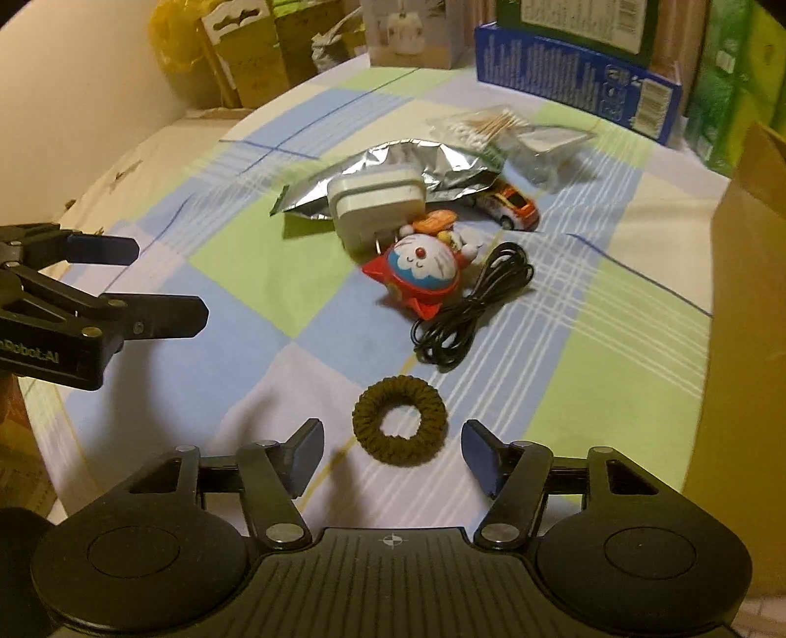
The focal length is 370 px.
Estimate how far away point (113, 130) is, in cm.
105.3
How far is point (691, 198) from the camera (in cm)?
26.8
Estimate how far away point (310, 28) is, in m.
0.873
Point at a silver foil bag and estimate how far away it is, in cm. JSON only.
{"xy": [452, 170], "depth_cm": 25.6}
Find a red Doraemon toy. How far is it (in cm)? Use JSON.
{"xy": [423, 273], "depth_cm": 19.8}
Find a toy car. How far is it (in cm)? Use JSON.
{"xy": [511, 203], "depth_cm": 25.3}
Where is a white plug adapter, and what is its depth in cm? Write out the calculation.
Pixel: (375, 205)
Edge pixels: (332, 219), (426, 198)
Apparent size = √((426 − 332)² + (219 − 198)²) = 96 px
Actual size ≈ 6.0 cm
Depth = focal length × actual size / apparent size = 370 × 6.0 / 96 = 23.1 cm
